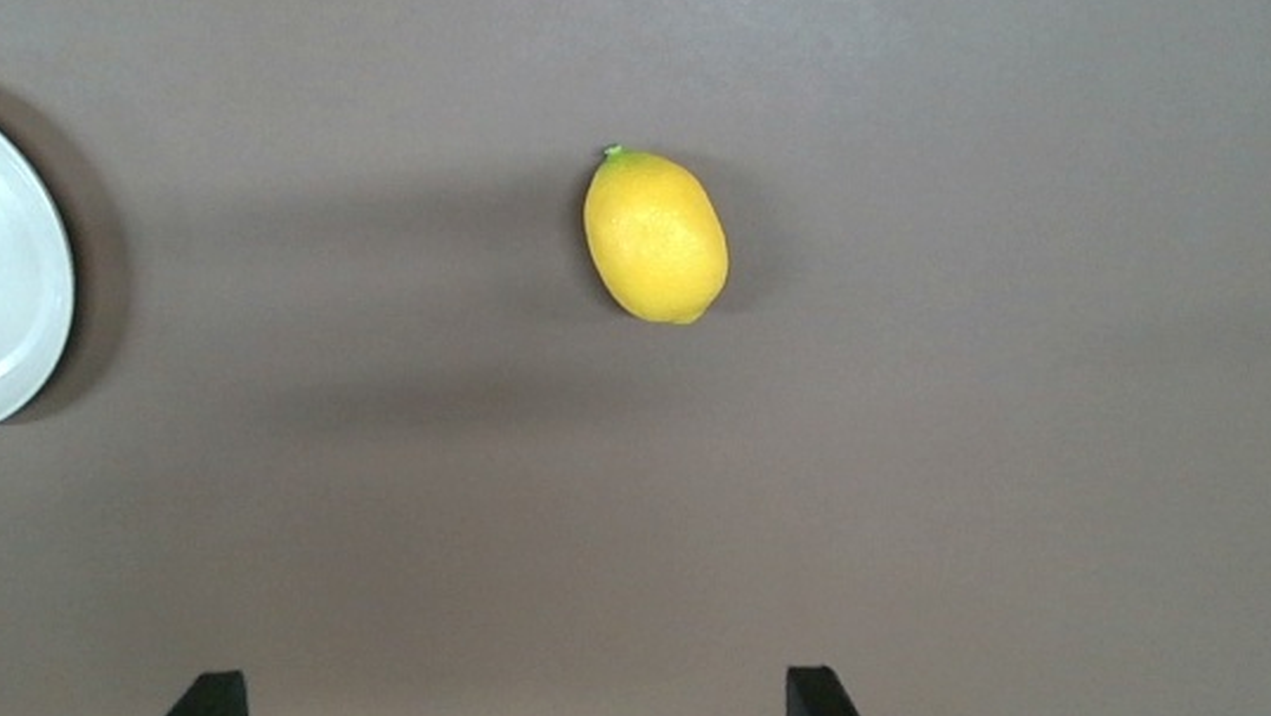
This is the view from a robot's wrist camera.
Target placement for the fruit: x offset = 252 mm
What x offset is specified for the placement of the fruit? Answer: The specified x offset is 252 mm.
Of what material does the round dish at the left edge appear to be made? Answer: Glazed ceramic or smooth plastic
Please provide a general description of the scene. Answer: A single piece of citrus fruit rests on a plain, smooth surface, casting soft shadows around it. Part of a round, pale dish is visible at the left edge. The dark tips of a gripper appear at the bottom of the view.
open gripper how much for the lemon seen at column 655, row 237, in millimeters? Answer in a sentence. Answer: Width-wise, the lemon seen at column 655, row 237 comes in at 71 millimetres.
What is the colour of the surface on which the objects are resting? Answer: Greyish brown
